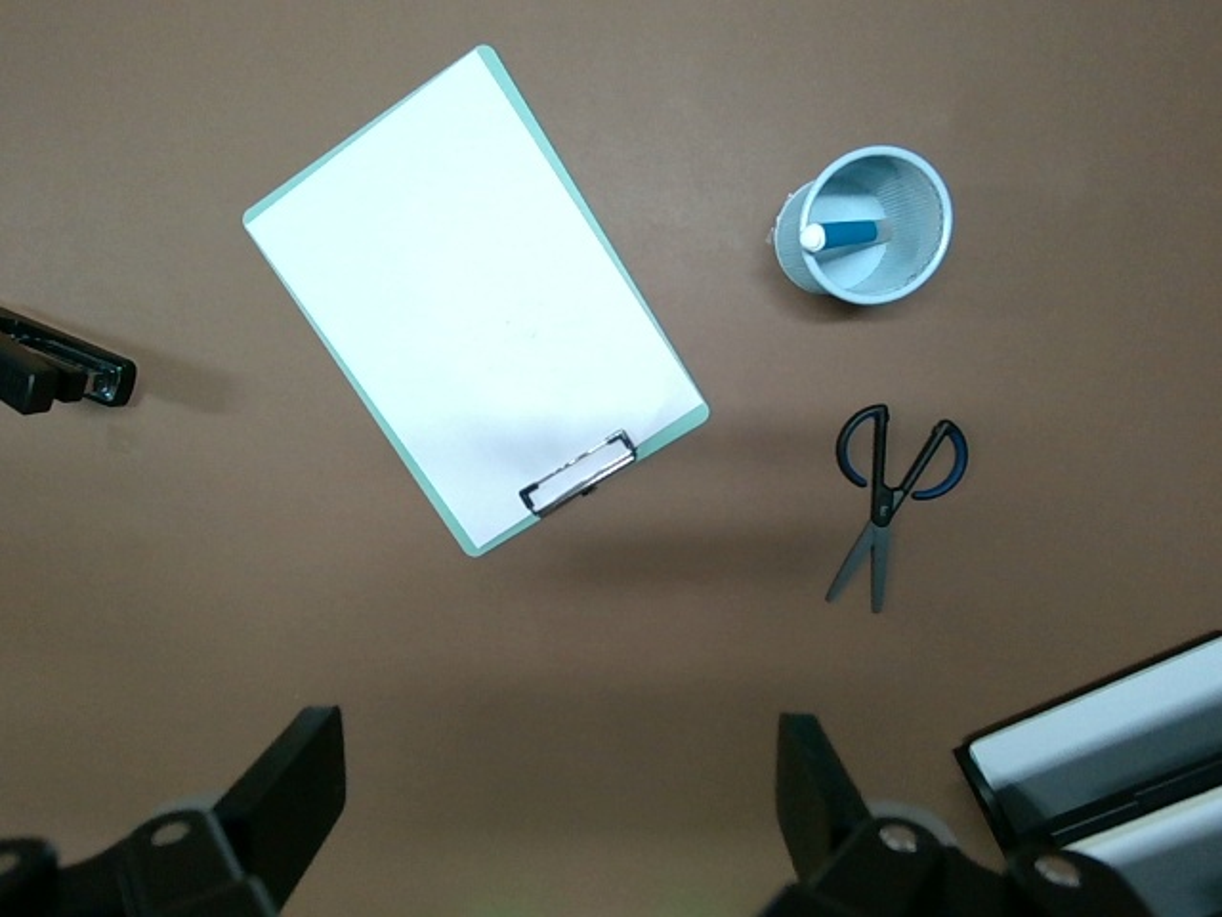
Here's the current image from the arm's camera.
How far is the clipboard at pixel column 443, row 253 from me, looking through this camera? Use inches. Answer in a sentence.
Seen from the camera, the clipboard at pixel column 443, row 253 lies at a depth of 21.3 inches.
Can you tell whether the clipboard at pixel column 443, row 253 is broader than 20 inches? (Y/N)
N
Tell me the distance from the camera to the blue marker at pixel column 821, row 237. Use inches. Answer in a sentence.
The blue marker at pixel column 821, row 237 has a depth from the camera of 16.5 inches.
